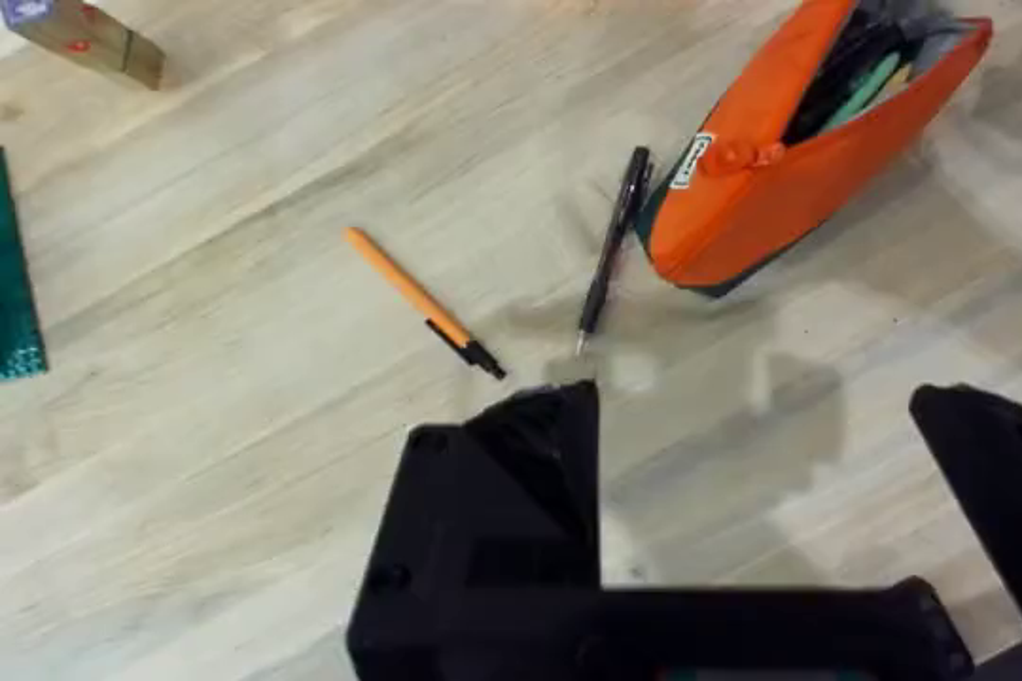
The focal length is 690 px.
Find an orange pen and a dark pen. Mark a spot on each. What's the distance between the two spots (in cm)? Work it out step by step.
Orange pen: at (421, 301), depth ≈ 46.2 cm
Dark pen: at (614, 246), depth ≈ 45.7 cm
Gap in the image plane ≈ 13.4 cm
Depth gap = 46.2 − 45.7 = 0.5 cm
Total distance = √(gap in the image plane² + depth gap²) = √(13.4² + 0.5²) = 13.4 cm
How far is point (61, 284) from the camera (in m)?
0.475
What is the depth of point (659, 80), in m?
0.462
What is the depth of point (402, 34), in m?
0.468
